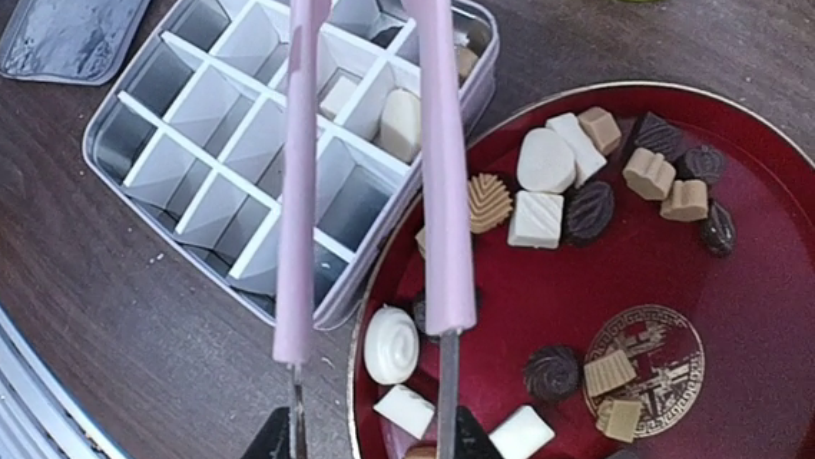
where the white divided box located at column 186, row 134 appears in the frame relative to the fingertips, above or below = above
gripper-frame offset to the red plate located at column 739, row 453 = 20.4 cm right, 12.8 cm down, 3.8 cm forward
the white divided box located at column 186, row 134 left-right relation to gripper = left
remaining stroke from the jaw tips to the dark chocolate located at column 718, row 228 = 11.6 cm
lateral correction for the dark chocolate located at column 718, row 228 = right
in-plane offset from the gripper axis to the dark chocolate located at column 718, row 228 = 18.5 cm right, 2.6 cm down
